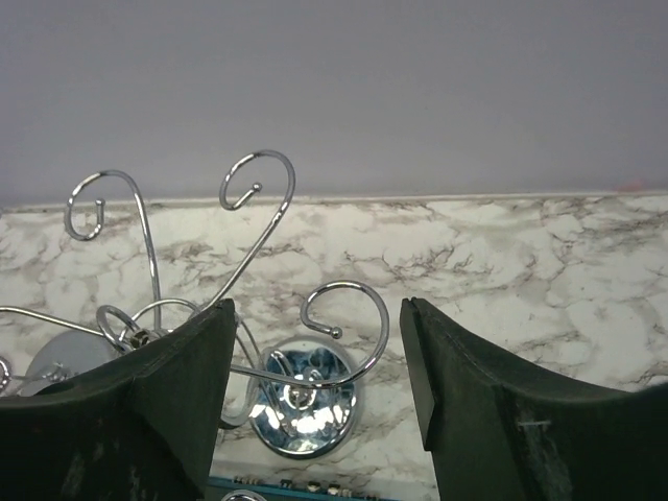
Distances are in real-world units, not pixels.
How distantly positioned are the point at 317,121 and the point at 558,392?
466mm

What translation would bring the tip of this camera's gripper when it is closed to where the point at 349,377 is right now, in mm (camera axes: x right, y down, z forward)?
(20, 130, 343)

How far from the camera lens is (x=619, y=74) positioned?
38.8 centimetres

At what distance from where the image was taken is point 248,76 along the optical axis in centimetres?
43.5

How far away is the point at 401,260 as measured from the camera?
562mm

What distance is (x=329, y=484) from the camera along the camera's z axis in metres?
0.459

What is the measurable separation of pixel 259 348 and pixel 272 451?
0.129m

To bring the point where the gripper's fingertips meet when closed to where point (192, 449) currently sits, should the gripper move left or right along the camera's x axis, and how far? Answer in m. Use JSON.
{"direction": "left", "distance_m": 0.031}

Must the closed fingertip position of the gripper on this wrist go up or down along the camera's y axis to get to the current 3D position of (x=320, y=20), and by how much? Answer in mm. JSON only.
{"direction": "up", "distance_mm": 229}

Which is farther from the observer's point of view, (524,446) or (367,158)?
(367,158)

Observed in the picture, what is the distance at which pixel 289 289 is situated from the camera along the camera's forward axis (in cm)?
57.5

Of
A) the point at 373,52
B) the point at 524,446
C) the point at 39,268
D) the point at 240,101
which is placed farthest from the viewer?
the point at 39,268

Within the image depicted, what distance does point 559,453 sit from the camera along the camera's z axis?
53 millimetres

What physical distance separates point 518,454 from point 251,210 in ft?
2.010

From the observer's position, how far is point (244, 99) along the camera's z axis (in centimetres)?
46.8

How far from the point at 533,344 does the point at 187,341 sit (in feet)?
1.576

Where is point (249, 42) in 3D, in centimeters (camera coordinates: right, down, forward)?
(-8.5, -20.5, 39.4)

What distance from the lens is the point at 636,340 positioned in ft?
1.536

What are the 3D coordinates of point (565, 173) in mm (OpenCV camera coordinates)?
(300, -105, 534)

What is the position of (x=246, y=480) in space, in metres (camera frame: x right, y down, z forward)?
(-0.107, 0.268, 0.479)

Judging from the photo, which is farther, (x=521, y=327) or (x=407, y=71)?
(x=521, y=327)

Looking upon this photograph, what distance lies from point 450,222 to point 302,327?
250 mm

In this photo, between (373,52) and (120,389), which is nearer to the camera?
(120,389)

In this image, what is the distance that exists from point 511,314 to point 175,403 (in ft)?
1.594

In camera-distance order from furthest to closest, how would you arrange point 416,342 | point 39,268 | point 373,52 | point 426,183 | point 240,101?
point 39,268, point 426,183, point 240,101, point 373,52, point 416,342

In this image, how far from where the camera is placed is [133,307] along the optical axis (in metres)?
0.611

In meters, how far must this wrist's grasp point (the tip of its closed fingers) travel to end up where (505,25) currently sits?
0.335
